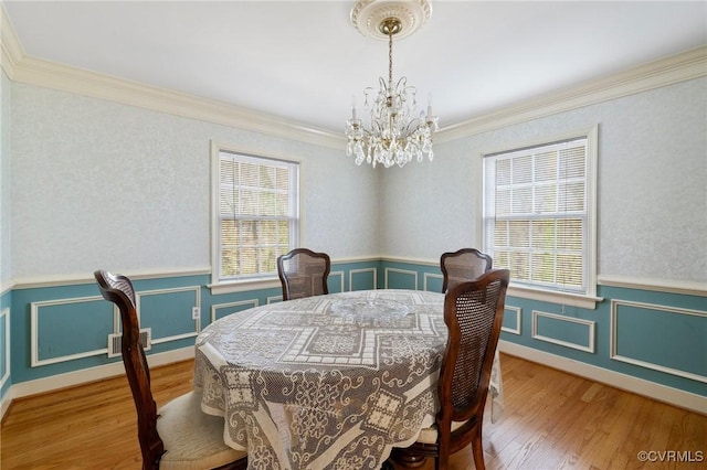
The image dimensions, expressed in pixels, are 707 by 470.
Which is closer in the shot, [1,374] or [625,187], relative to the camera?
[1,374]

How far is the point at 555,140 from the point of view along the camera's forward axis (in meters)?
2.99

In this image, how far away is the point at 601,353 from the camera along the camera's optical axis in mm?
2701

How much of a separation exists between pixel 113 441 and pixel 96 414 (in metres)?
0.43

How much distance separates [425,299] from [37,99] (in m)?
3.30

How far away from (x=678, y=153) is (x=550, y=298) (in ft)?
4.81

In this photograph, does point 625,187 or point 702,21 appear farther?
point 625,187

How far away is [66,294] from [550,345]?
4.21 m

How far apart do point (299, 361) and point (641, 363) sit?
2.79m

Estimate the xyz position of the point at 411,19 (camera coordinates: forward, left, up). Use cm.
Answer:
(183, -33, 124)

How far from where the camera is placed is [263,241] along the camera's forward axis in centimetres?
371

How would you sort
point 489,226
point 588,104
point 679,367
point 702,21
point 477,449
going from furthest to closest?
point 489,226 → point 588,104 → point 679,367 → point 702,21 → point 477,449

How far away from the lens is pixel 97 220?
2.66m

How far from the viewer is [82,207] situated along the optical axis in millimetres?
2596

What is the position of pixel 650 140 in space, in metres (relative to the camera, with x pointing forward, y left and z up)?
(2.47, -2.29, 0.73)

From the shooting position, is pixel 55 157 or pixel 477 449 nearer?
pixel 477 449

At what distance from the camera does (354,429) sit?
119cm

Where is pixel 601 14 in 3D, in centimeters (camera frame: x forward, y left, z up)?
(187, -145, 129)

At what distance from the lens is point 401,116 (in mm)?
1945

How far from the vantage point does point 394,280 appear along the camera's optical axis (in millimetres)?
4531

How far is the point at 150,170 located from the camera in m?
2.90

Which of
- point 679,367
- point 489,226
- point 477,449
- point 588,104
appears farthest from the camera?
point 489,226

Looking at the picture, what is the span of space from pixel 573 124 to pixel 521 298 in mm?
1703
